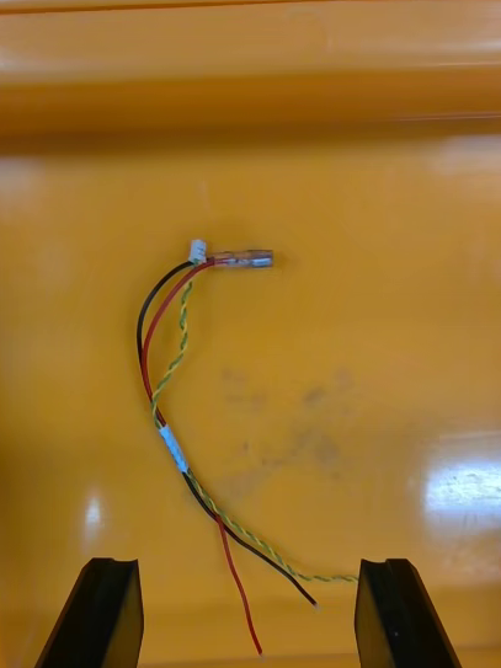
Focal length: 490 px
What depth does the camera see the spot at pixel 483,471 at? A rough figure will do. 0.23 m
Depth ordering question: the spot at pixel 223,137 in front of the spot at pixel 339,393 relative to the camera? yes
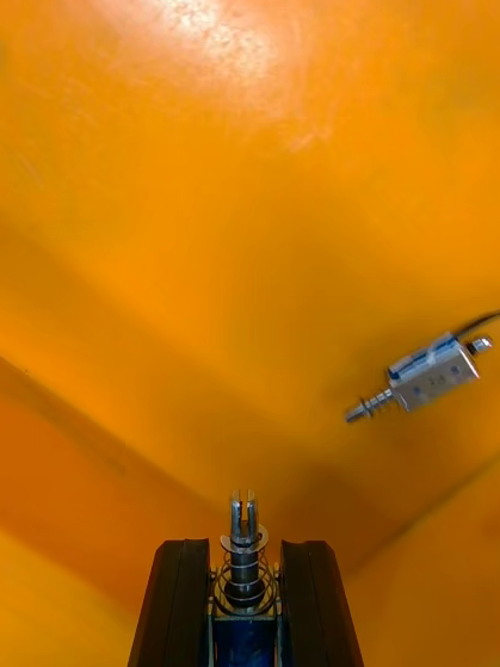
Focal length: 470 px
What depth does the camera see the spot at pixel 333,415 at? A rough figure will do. 0.20 m
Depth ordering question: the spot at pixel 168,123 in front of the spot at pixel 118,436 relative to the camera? yes
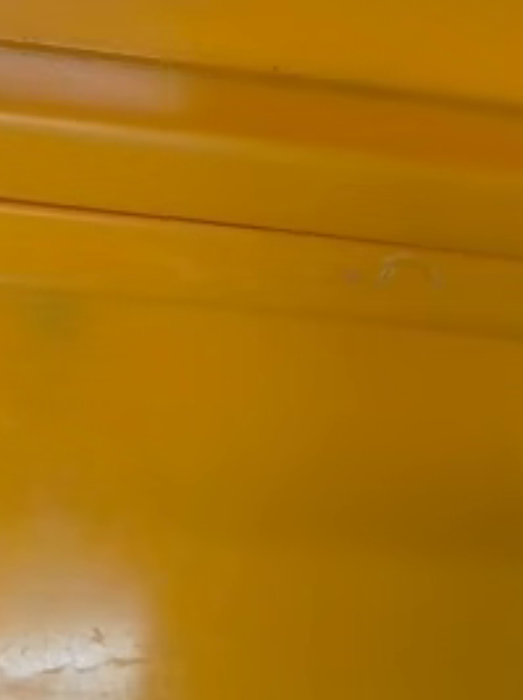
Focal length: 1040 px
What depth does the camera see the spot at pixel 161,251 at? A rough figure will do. 0.18 m
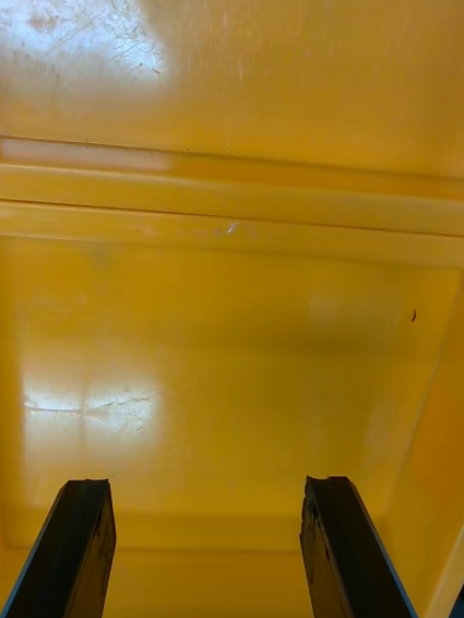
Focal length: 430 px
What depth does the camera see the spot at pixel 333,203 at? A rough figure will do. 0.18 m
